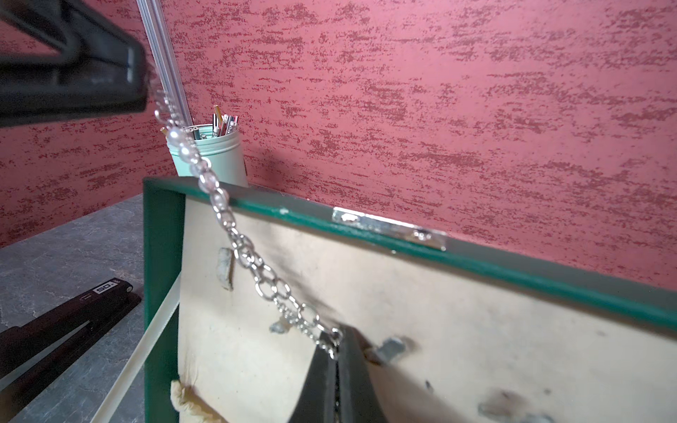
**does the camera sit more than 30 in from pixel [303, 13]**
nope

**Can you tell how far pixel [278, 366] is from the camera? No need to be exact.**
approx. 11 cm

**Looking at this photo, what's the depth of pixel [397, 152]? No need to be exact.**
approx. 42 cm

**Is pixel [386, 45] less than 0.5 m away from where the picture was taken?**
yep

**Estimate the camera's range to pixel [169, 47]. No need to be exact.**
approx. 57 cm

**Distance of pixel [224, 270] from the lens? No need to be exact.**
approx. 12 cm

